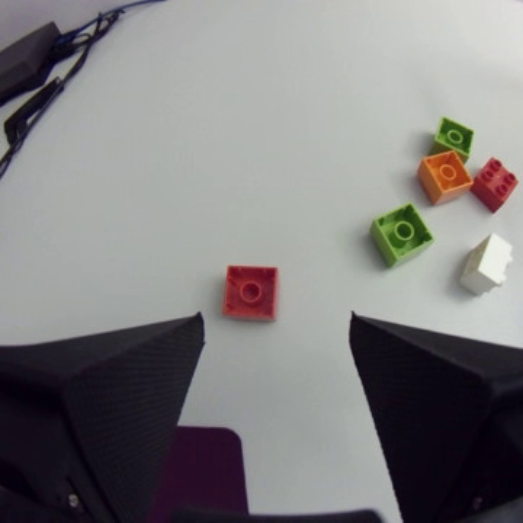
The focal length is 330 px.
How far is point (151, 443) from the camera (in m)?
0.067
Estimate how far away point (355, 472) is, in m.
0.168
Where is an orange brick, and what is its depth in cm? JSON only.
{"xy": [442, 172], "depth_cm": 22.5}
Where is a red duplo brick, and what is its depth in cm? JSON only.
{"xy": [494, 182], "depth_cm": 21.5}
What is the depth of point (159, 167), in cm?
27.1
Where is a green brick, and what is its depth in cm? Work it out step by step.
Position in the image: (403, 238)
Endpoints: (389, 212), (412, 255)
Size in pixels = √((412 - 389)² + (255 - 212)²) = 49 px
Real size ≈ 3.3 cm
Distance from the camera = focal length · real size / size in pixels = 330 · 3.3 / 49 = 22.2 cm
